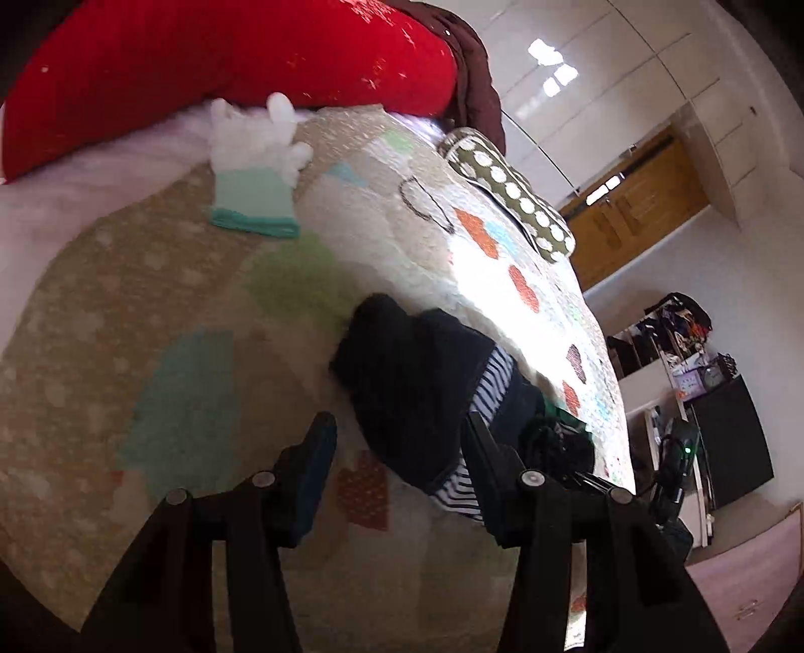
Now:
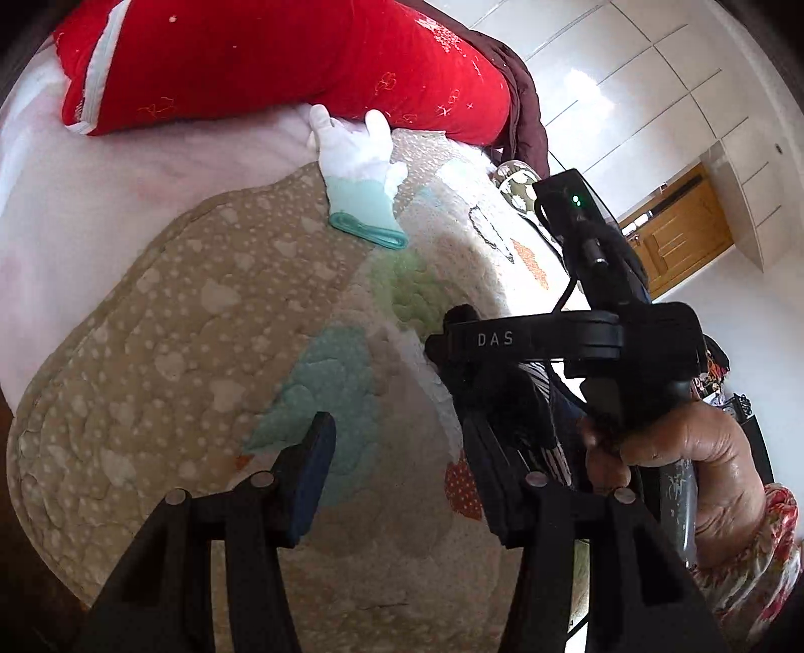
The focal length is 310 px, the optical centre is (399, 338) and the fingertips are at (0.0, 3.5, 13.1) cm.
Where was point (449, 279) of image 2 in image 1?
[358, 260]
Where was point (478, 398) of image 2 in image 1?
[382, 393]
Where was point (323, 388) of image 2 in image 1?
[179, 402]
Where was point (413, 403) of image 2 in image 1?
[290, 408]
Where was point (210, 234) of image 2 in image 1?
[84, 262]
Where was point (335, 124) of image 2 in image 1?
[233, 116]
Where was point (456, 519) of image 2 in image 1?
[352, 530]
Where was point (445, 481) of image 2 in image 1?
[338, 490]
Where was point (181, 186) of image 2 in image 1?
[71, 217]
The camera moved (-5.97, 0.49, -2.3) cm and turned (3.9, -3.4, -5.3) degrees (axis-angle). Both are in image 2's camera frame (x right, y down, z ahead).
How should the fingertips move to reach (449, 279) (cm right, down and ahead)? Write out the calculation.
In image 1: (358, 260)
Lens distortion: small
With the camera's turn undone = (358, 260) rotated by (-3.9, 3.4, 5.3) degrees = (383, 280)
Shift in x = 383 - 449 = -66 px
Pixels from centre = 383 - 399 = -16 px
Depth = (focal length * move right - pixels from centre * move ahead) / shift = (310 * (-5.97) - (-16) * (-2.3)) / (-66) = (-1850.7 - 36.8) / (-66) = -1887.5 / (-66) = 28.6 cm
Right of the camera ≈ 4.7 cm
Down from the camera ≈ -5.6 cm
Offset = (right, down, depth) - fingertips = (4.7, -5.6, 28.6) - (0.0, 3.5, 13.1) = (4.7, -9.1, 15.5) cm
If I closed now, would that point be between the fingertips? no
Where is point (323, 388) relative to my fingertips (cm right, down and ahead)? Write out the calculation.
In image 1: (179, 402)
Lens distortion: too large to triangulate
Depth ≈ 13.8 cm
Right of the camera = (x - centre x) * depth / focal length = (323 - 399) * 13.8 / 310 = -3.4 cm
Down from the camera = (y - centre y) * depth / focal length = (388 - 338) * 13.8 / 310 = 2.2 cm
Offset = (right, down, depth) - fingertips = (-3.4, 2.2, 13.8) - (0.0, 3.5, 13.1) = (-3.4, -1.3, 0.7) cm
If I closed now, would that point be between the fingertips? maybe
